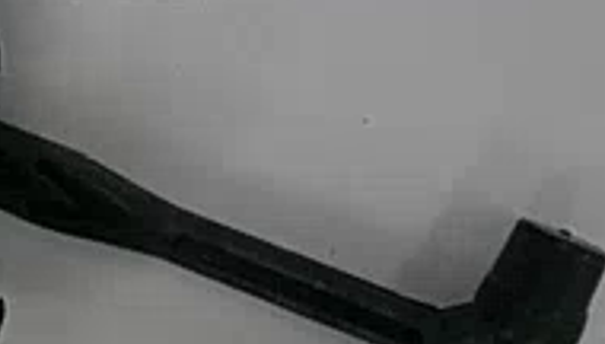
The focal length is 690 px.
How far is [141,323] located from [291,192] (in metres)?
0.06

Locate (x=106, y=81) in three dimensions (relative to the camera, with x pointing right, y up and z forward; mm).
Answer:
(-51, 24, 176)

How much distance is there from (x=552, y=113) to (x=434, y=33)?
1.37 inches

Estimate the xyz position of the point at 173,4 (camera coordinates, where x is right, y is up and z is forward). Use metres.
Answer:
(-0.033, 0.042, 0.172)

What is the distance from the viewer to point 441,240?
0.593 feet

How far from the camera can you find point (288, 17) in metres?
0.17

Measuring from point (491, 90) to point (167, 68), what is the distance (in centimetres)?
8.1

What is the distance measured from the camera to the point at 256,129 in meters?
0.18

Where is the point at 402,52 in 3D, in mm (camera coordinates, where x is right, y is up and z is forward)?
(24, 29, 173)

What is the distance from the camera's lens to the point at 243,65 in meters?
0.17

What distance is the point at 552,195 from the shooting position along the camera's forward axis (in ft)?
0.58

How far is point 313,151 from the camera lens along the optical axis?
0.18 m

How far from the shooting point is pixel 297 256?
17.3 cm

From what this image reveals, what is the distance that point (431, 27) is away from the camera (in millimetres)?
173

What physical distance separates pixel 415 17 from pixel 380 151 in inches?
1.33

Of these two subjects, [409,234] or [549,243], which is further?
[409,234]

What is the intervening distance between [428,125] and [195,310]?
0.08 m

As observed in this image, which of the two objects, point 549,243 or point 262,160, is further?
point 262,160

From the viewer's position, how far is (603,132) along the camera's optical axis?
176mm

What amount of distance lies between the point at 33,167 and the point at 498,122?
0.12 metres
